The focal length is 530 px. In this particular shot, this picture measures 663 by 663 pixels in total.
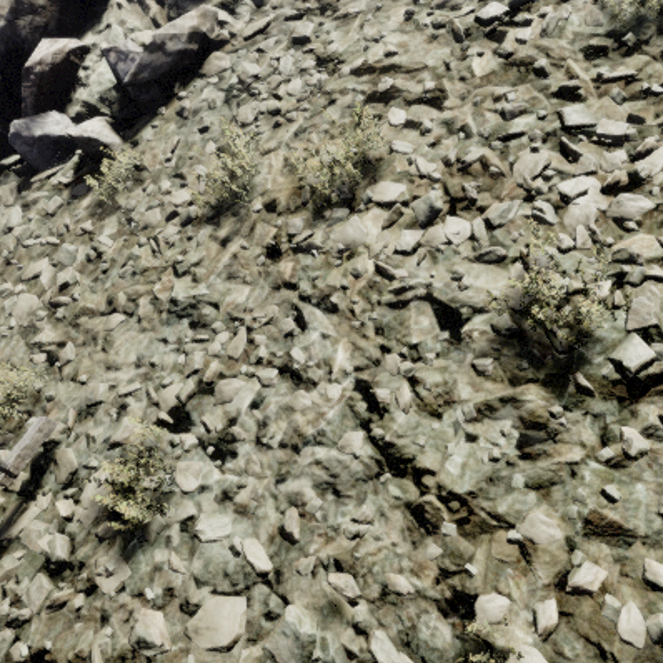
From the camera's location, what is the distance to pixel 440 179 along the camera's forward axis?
247 cm

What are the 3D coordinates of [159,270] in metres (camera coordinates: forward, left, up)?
(3.15, 0.94, 0.35)

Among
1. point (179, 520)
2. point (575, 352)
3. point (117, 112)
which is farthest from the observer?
point (117, 112)

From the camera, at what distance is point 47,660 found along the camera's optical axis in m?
2.40

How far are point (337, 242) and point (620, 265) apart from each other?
128cm

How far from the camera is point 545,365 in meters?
1.87

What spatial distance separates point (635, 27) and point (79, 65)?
12.6 feet

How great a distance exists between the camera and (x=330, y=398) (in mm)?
2255

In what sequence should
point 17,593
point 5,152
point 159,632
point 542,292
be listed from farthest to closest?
point 5,152 > point 17,593 > point 159,632 > point 542,292

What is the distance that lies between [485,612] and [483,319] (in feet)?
3.38

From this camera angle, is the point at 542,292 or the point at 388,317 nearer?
the point at 542,292

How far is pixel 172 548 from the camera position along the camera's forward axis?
2324 mm

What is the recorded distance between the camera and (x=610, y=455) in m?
1.63

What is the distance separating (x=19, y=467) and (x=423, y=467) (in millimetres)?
1932

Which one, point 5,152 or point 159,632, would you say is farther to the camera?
point 5,152

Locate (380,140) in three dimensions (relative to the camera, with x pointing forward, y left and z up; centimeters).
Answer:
(259, -26, 94)

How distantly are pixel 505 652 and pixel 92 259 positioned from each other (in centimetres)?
308

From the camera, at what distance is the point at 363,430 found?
6.95ft

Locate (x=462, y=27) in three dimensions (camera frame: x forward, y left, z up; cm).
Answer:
(287, -74, 171)

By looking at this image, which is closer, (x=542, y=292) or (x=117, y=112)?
(x=542, y=292)

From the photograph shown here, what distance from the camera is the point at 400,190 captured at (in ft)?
8.38

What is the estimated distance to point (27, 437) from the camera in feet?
9.09

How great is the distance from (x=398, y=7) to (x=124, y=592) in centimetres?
344
